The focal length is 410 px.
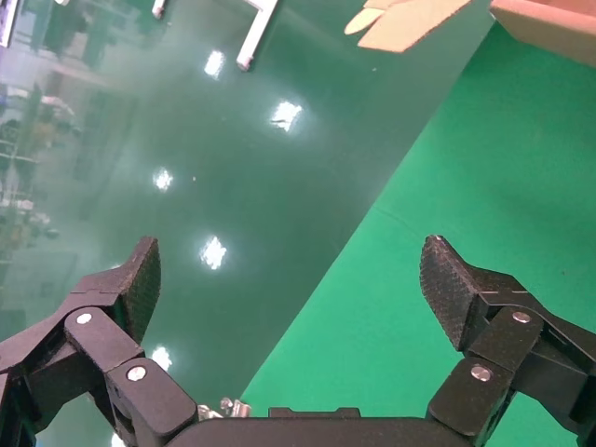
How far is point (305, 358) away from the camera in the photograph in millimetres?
344

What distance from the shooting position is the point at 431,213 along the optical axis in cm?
28.5

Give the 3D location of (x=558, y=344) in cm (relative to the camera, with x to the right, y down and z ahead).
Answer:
(6.5, 3.0, 10.6)

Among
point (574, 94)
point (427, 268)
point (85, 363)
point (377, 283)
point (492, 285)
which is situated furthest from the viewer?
point (377, 283)

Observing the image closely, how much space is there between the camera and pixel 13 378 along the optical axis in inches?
3.31

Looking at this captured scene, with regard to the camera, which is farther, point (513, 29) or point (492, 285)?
point (513, 29)

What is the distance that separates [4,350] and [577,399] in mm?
138

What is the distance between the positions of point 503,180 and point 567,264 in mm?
60

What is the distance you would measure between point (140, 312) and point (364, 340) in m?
0.217

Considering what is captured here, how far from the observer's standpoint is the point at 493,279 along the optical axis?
128 millimetres

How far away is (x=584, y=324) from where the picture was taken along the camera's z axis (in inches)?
8.75

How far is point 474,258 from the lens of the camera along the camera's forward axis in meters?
0.263

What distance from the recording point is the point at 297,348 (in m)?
0.350

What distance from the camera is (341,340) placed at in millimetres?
323

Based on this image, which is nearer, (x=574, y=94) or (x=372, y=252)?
(x=574, y=94)

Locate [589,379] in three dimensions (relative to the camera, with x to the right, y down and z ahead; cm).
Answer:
(6.7, 3.6, 9.8)

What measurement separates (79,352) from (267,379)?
297 mm

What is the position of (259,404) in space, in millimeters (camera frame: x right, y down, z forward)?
(-37, 170, 374)

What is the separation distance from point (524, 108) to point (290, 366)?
26.1 cm

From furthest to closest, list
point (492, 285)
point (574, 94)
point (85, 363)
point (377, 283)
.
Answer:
point (377, 283)
point (574, 94)
point (492, 285)
point (85, 363)

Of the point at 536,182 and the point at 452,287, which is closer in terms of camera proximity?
the point at 452,287

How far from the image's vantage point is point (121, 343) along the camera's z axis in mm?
92

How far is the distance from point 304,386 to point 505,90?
0.869ft
